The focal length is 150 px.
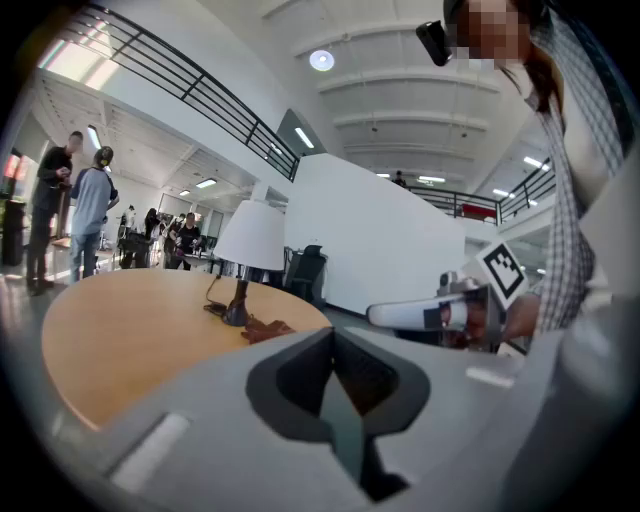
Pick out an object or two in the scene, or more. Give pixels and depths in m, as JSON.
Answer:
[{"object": "lamp", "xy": [249, 236], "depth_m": 0.342}]

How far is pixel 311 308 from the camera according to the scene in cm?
71.2

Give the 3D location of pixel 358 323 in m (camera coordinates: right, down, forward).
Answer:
(0.540, 1.098, 2.234)

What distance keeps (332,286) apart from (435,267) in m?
1.806

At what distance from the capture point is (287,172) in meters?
3.486

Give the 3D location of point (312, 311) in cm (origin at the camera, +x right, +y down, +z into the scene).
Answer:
(-5.6, 26.7, 67.5)

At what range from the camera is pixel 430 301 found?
12.8 cm

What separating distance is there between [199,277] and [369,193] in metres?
2.794

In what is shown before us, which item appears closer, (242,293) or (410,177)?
(242,293)

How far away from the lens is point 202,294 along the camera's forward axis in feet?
1.661

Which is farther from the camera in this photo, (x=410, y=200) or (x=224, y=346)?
(x=410, y=200)

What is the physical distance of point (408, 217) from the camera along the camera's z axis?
234.0 cm

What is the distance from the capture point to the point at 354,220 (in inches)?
106.64

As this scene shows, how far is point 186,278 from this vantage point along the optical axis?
60.9 centimetres

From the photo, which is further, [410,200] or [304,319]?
[410,200]

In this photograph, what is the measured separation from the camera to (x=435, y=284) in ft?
6.839

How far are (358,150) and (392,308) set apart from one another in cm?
644.3

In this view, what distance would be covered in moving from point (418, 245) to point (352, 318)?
1650mm
